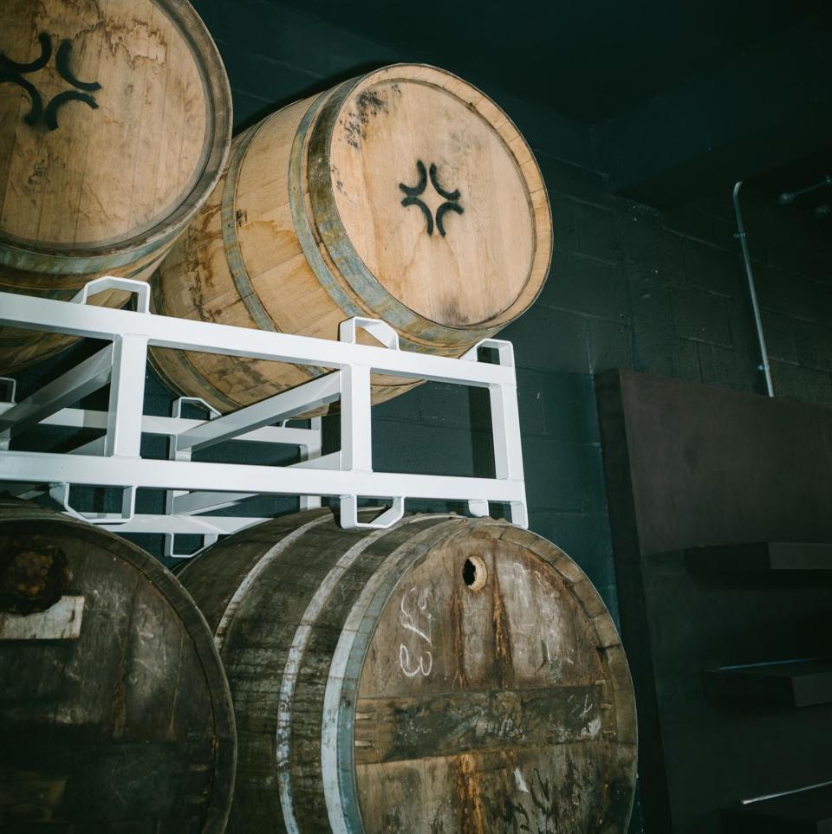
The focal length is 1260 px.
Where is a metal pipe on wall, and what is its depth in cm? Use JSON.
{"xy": [752, 292], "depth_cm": 496.2}
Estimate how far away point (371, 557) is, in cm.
246.0
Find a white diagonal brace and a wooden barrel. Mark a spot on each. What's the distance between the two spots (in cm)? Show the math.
White diagonal brace: at (263, 413), depth: about 267.9 cm
Wooden barrel: at (363, 231), depth: about 257.2 cm
Difference across the image: about 43.1 cm
Depth difference = 267.9 - 257.2 = 10.7 cm
Straight-line distance = sqrt(difference across the image^2 + depth difference^2) = sqrt(43.1^2 + 10.7^2) = 44.4 cm
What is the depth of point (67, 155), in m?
2.270
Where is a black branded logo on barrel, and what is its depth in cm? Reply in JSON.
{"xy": [439, 190], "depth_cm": 272.8}
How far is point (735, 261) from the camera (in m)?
5.028
